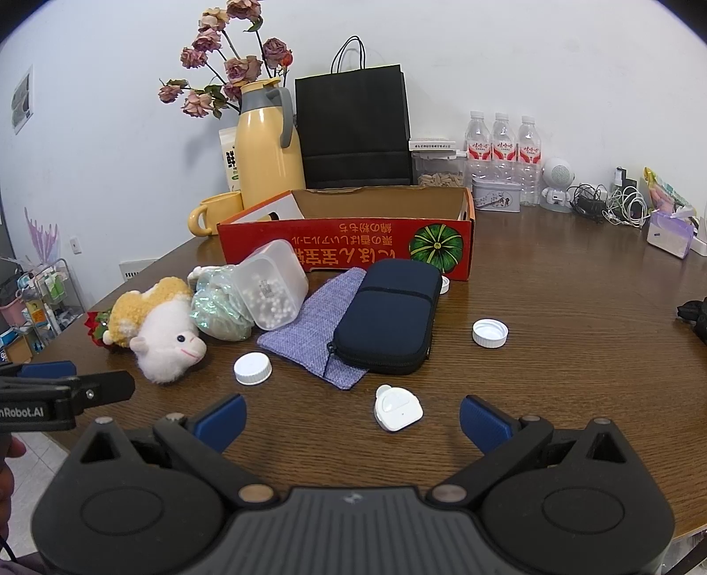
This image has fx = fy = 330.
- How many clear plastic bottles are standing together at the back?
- There are three clear plastic bottles.
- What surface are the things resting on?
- A dark brown wooden table
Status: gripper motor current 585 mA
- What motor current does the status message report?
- The reported motor current is 585 mA.
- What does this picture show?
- A robot gripper faces a cluttered table holding a red box, a dark zip case, a folded cloth, soft toys, white caps and other items.
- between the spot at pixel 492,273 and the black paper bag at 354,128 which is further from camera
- The black paper bag at 354,128
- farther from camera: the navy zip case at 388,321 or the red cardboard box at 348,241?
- The red cardboard box
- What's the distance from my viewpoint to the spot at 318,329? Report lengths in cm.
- Roughly 26.9 centimeters
